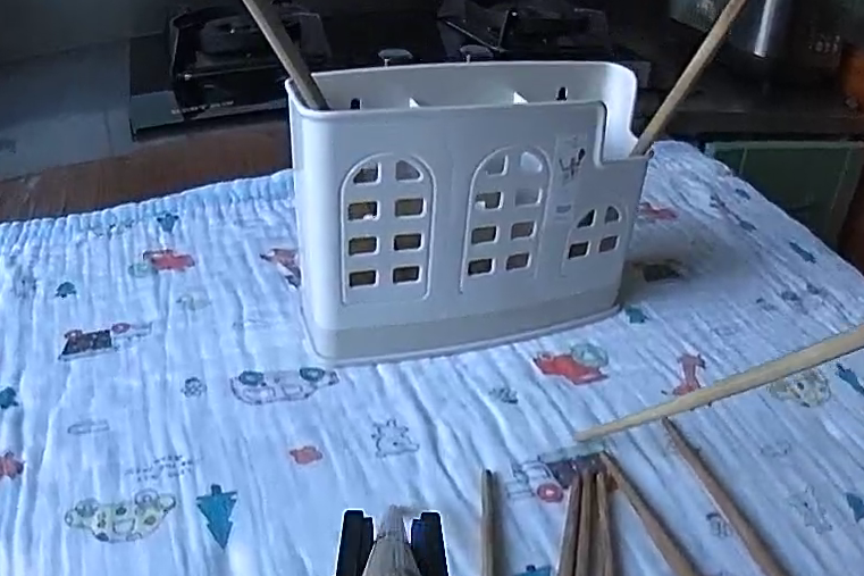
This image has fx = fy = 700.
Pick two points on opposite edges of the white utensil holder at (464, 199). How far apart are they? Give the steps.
Real span: about 15.4 cm
Edge pixels: (463, 64), (481, 344)
Span in the image = sqrt((481 - 463)^2 + (344 - 64)^2) = 281 px
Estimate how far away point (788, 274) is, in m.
0.474
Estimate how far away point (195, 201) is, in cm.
51.5
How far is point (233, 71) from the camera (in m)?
0.800
